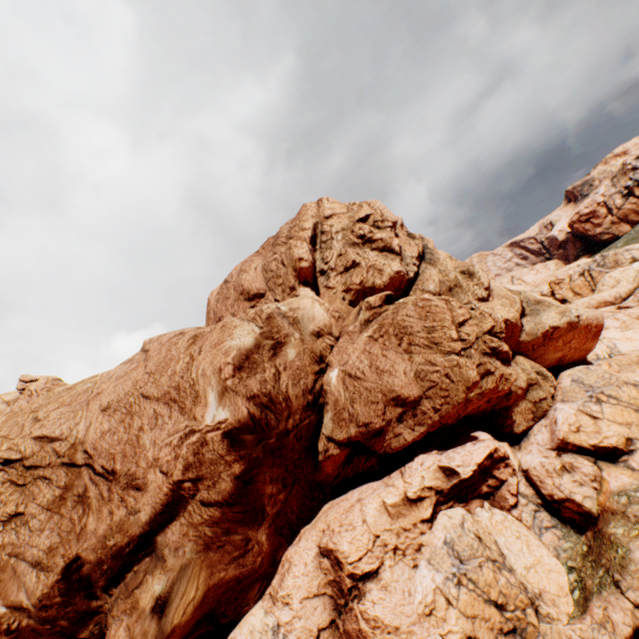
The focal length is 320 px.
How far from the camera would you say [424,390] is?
19906 mm

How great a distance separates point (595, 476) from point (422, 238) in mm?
22176

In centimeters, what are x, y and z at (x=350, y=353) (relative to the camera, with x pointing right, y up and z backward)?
(208, -228, -2116)

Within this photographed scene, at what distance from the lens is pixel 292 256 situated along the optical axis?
26.1m

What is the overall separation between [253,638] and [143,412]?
39.2 ft

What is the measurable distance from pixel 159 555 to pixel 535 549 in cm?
2092

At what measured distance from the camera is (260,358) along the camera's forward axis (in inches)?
733

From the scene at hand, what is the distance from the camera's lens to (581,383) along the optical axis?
22688 mm

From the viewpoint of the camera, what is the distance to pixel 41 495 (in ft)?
50.0

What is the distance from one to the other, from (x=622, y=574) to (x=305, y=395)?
58.5 feet

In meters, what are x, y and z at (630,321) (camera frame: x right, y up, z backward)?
(28.37, -0.23, -29.14)

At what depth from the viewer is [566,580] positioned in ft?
59.2

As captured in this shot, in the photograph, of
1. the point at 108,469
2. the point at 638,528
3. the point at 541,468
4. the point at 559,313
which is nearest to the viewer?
the point at 108,469

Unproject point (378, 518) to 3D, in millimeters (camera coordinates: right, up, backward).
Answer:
(3332, -11173, -17922)

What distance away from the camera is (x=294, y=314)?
22.5 m

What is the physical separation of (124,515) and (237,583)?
6541mm

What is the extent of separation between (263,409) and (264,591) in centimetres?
999

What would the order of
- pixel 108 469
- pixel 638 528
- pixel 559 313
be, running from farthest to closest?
pixel 559 313, pixel 638 528, pixel 108 469

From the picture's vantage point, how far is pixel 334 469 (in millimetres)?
21953

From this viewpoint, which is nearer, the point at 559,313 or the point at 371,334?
the point at 371,334

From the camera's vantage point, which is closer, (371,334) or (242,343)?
(242,343)

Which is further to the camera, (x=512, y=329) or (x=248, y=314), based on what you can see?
(x=512, y=329)

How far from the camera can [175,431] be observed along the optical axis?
14977 mm
